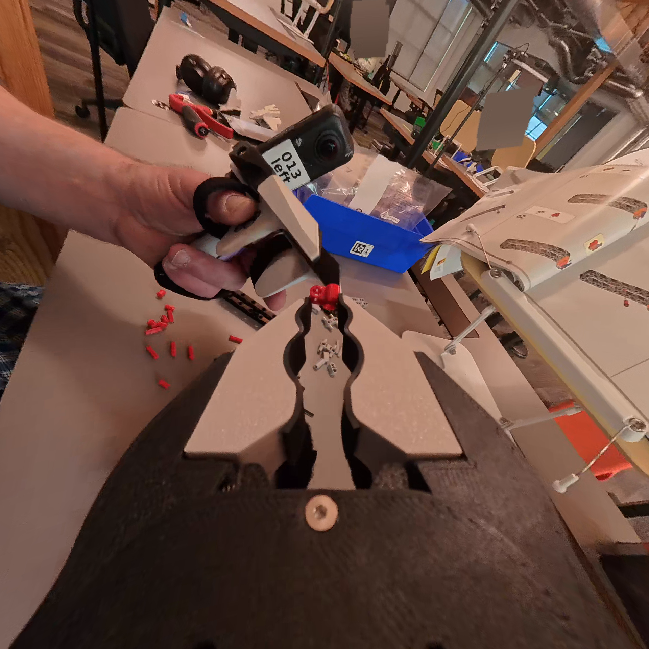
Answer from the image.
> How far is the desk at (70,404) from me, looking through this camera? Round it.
9 inches
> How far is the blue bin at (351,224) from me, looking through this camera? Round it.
19 inches
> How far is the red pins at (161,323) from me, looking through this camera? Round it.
12 inches
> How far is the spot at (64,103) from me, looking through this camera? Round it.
67 inches
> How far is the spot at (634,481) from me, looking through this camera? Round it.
75 inches
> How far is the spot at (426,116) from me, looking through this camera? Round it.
185 inches
